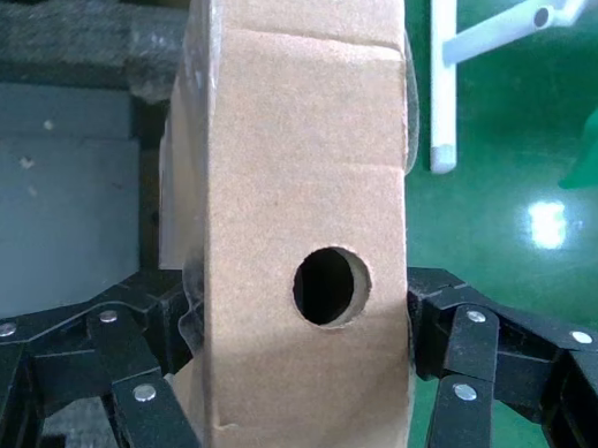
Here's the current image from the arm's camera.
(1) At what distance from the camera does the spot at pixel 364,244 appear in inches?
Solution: 4.9 in
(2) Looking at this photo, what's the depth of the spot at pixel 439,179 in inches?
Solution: 46.2 in
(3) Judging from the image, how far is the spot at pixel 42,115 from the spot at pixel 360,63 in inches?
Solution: 14.2 in
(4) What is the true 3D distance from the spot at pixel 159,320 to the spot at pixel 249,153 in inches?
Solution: 1.7 in
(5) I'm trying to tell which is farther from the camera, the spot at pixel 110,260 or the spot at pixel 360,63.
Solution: The spot at pixel 110,260
